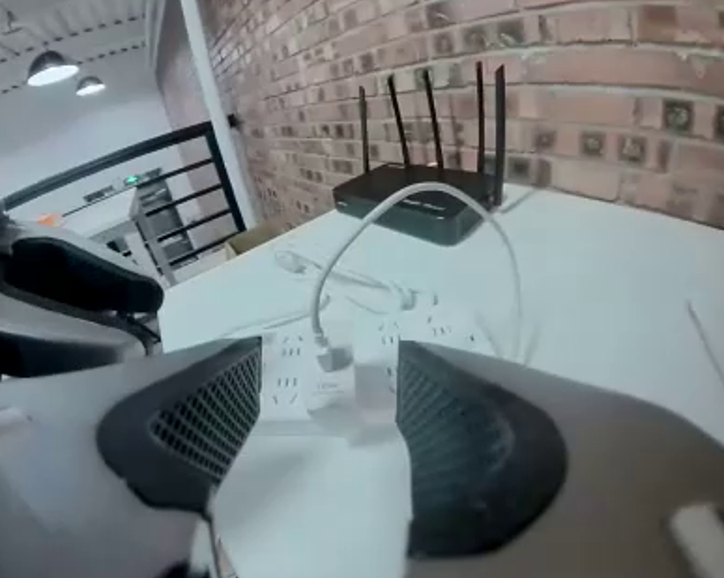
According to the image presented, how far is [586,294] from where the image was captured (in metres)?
0.261

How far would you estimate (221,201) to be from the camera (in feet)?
5.429

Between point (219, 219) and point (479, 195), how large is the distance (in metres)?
1.791

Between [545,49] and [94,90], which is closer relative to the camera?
[545,49]

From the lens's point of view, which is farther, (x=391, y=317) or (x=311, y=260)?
(x=311, y=260)

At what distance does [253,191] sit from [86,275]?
5.924ft

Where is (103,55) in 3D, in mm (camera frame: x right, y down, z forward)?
(-4151, -3409, 2353)

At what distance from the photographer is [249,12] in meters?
0.715

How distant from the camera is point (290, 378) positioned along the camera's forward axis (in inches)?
8.78

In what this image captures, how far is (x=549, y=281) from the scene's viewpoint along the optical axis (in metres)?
0.288

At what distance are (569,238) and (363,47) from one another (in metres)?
0.605

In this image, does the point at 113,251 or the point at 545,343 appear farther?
the point at 545,343

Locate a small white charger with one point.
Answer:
(347, 378)

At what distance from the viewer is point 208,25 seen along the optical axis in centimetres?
102.5

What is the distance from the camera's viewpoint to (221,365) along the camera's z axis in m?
0.090

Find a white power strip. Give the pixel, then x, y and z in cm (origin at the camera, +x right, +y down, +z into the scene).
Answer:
[457, 337], at (7.5, 4.0, 22.9)

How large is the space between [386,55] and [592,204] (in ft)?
1.700

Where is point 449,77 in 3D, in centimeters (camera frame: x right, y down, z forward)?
(18.2, -39.3, 43.3)

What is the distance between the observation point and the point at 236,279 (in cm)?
38.5
